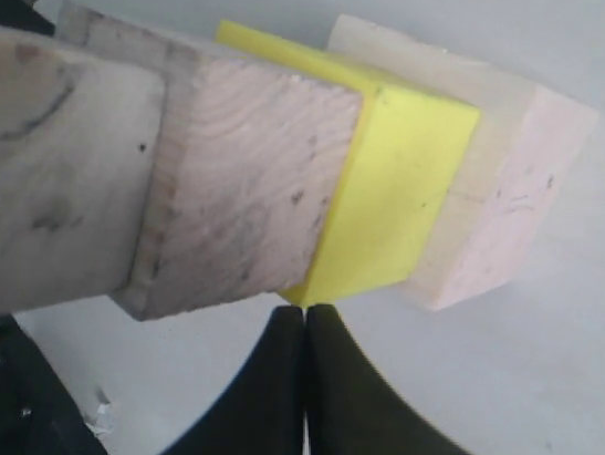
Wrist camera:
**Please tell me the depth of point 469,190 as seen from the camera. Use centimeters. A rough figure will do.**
Looks like 17cm.

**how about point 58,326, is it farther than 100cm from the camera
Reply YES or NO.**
NO

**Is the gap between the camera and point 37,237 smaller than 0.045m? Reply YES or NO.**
NO

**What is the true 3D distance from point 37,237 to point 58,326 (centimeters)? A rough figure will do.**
Around 49cm, point to point.

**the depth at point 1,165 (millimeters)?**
The camera is 75mm from point 1,165.

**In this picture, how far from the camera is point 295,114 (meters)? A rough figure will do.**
It's about 0.11m away.

